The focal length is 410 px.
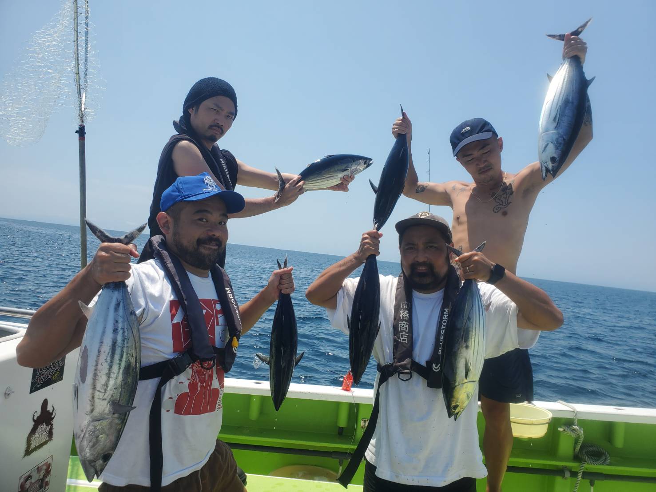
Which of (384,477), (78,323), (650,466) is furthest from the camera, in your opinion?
(650,466)

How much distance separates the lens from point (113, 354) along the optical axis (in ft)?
5.52

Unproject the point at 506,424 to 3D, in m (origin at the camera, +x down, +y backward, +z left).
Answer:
(1.39, -3.17, -1.39)

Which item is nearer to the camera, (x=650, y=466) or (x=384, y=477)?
(x=384, y=477)

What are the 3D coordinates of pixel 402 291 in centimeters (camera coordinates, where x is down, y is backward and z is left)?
(29, -255, -46)

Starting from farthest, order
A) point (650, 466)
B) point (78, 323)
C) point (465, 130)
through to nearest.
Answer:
1. point (650, 466)
2. point (465, 130)
3. point (78, 323)

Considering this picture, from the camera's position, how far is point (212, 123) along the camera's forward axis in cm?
273

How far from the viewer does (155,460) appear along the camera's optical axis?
1.77 meters

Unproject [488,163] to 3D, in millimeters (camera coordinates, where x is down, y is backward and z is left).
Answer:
(-662, -3250, -1281)

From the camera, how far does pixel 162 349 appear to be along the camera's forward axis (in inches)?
75.0

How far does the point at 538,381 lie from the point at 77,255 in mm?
38357

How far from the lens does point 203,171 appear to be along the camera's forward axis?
2.53 meters

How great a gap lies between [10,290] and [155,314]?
17.5 metres

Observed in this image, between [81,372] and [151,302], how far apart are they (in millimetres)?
404

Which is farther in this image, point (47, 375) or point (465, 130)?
point (465, 130)

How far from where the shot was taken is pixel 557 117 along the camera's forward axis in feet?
8.27

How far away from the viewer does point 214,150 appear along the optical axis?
2.97 meters

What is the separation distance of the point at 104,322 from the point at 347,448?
315cm

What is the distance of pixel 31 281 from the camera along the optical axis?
58.1 feet

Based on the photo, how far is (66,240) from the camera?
66.6 metres

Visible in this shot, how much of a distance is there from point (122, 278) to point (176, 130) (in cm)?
138

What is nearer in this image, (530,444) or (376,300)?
(376,300)

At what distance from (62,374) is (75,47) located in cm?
251
